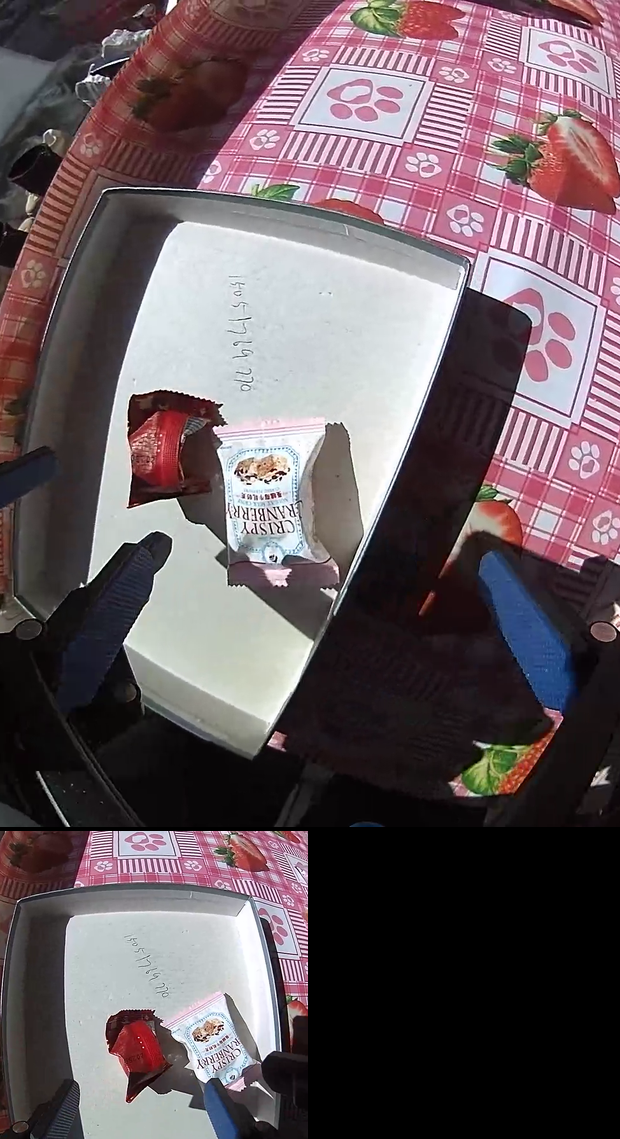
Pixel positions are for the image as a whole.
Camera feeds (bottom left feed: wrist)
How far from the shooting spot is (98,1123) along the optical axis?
0.151 meters

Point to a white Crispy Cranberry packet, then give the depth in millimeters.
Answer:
(214, 1044), 156 millimeters

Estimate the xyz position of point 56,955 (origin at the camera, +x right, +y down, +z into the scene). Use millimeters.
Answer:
(-84, -28, 182)

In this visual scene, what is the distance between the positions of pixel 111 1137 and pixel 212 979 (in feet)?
0.526

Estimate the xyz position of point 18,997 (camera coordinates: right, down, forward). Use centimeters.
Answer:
(-10.9, 0.7, 15.7)

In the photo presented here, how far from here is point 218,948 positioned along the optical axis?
0.201 m

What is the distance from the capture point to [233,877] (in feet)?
0.758

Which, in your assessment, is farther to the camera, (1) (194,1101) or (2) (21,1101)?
(1) (194,1101)

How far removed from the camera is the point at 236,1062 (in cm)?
15.7

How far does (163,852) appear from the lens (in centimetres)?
23.1

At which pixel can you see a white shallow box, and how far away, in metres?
[219,897], 0.188 metres

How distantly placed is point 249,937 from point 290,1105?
171mm

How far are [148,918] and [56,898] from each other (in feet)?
0.277

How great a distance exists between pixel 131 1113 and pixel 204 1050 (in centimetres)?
7.8

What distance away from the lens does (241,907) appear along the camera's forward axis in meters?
0.200

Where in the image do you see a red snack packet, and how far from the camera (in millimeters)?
(137, 1048), 144 millimeters

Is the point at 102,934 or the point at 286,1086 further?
the point at 102,934

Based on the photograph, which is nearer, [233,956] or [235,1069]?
[235,1069]

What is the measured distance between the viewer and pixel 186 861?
22.9cm

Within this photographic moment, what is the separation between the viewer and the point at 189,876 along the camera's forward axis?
221mm
